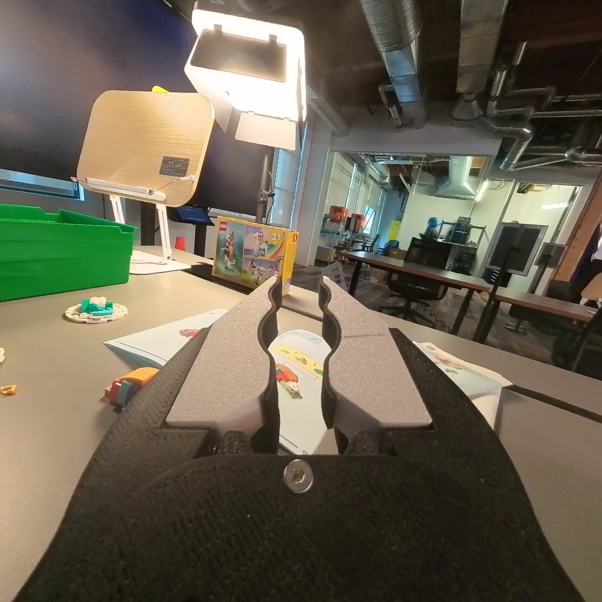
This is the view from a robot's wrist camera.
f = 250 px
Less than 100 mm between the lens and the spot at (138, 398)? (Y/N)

Y

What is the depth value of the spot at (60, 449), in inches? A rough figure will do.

6 in.

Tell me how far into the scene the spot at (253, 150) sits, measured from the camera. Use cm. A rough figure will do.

Its depth is about 202 cm.

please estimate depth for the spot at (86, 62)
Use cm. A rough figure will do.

It's roughly 113 cm from the lens.

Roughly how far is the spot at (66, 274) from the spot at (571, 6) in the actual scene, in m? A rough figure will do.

Roughly 4.53 m in a straight line.

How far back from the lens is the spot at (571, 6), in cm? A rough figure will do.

About 242 cm.

